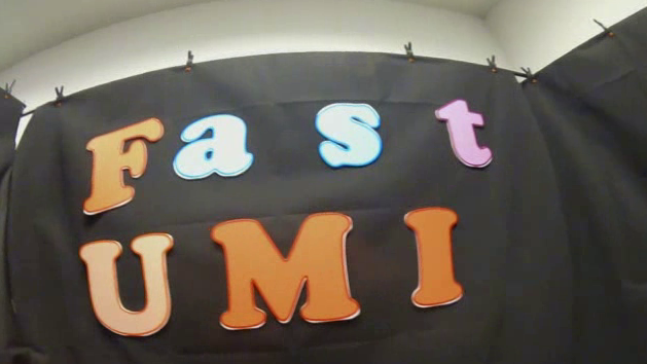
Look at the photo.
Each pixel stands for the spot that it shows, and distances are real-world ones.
Measure the straight-line distance from pixel [468, 224] to pixel [585, 274]. -> Somewhere around 502mm.
Tell me the distance from the viewpoint to pixel [585, 274]. -> Its depth is about 834mm.
Give the depth of pixel [511, 316] relative to the camera. -> Roughly 846mm.
